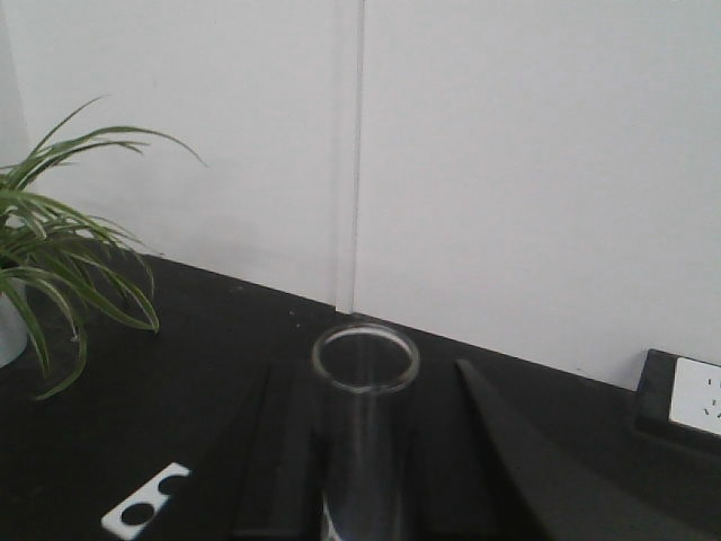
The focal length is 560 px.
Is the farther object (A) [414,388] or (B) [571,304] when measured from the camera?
(B) [571,304]

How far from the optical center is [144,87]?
0.945 m

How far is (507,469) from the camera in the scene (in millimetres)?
75

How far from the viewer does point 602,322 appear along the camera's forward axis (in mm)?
735

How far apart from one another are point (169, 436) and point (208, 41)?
579mm

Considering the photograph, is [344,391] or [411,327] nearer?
[344,391]

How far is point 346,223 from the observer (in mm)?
856

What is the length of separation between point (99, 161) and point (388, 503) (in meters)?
1.099

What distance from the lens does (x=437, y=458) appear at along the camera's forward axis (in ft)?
0.273

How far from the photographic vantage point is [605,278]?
714mm

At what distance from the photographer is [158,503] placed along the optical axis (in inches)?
17.40

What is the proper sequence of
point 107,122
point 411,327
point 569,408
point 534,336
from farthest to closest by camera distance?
1. point 107,122
2. point 411,327
3. point 534,336
4. point 569,408

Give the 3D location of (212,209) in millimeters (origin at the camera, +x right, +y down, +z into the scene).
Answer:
(-254, -75, 971)

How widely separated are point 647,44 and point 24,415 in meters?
0.808

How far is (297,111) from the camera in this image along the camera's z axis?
2.721ft

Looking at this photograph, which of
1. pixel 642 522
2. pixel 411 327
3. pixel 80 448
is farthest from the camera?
pixel 411 327

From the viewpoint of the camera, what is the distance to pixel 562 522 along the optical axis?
63mm

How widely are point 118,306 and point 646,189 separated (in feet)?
2.509

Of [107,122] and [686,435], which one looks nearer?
[686,435]

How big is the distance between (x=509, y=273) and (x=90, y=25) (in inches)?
31.54

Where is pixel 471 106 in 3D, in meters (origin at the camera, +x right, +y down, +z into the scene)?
(0.145, -0.187, 0.715)

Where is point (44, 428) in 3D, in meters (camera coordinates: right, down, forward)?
(-0.346, 0.195, 0.620)

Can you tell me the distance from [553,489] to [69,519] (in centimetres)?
57.0
